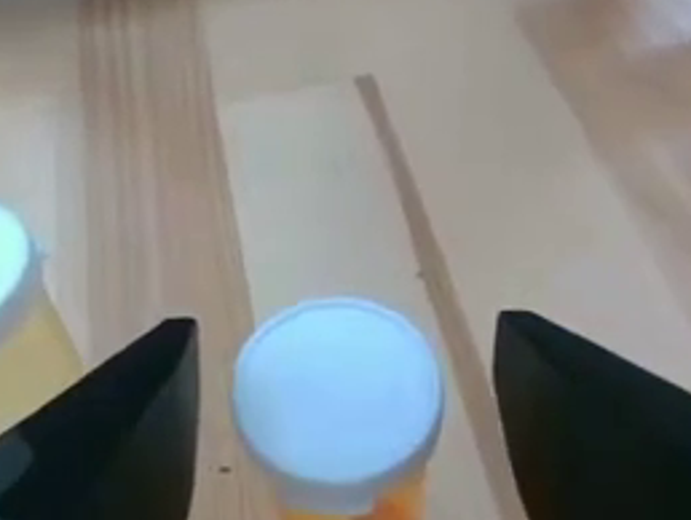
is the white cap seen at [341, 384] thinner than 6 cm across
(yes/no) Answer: Yes
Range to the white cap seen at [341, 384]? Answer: 0.11 m
